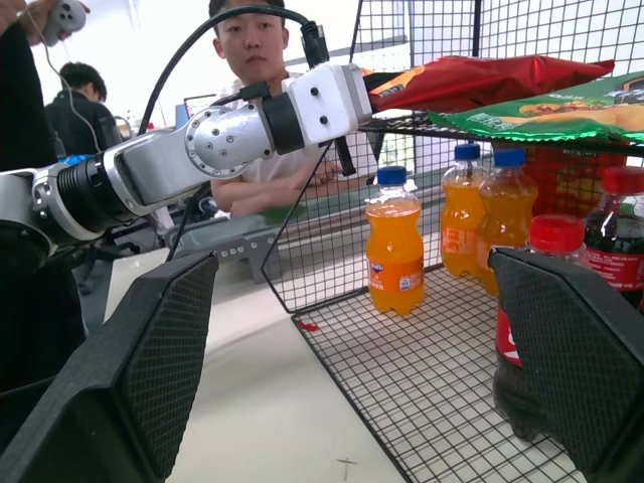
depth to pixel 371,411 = 12.5 inches
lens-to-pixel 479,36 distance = 17.9 inches
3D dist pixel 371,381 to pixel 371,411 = 1.3 inches
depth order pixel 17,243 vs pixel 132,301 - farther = Pixel 17,243
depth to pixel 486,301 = 17.1 inches
